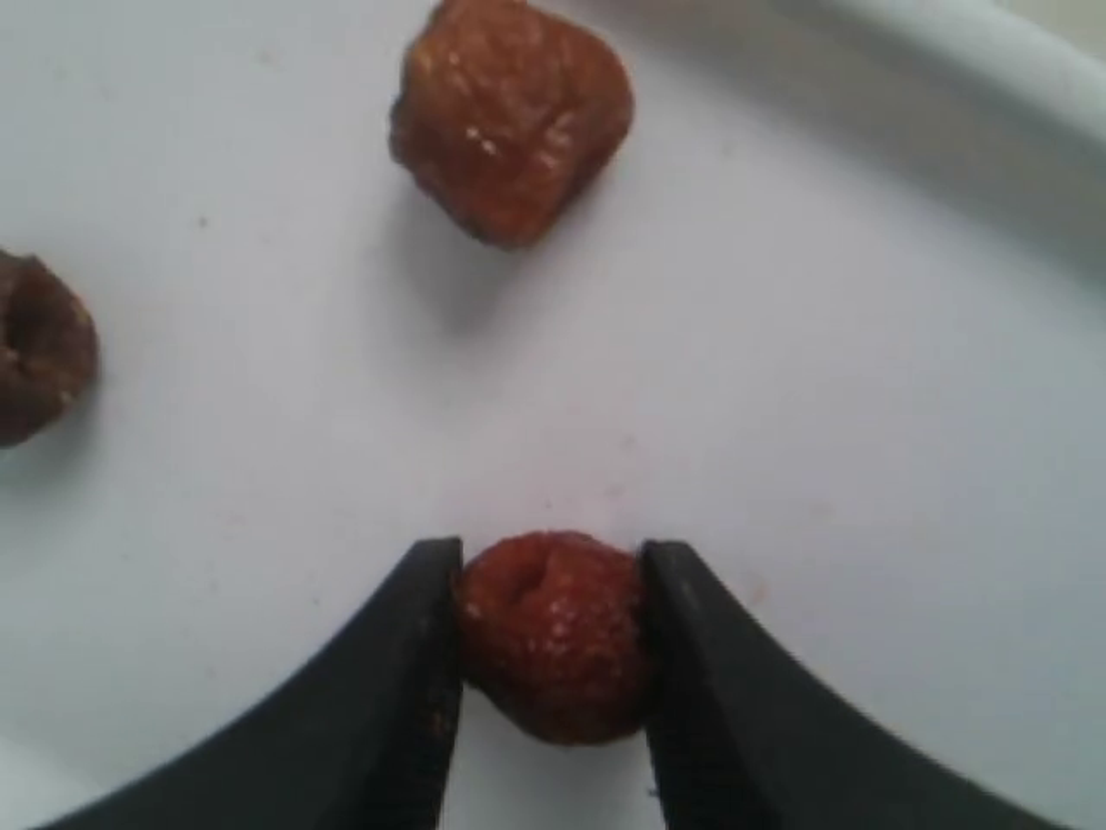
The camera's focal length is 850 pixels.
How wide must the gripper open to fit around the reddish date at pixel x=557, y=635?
2.2 cm
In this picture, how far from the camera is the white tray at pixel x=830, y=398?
11.0 cm
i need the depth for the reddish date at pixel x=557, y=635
9.8 cm
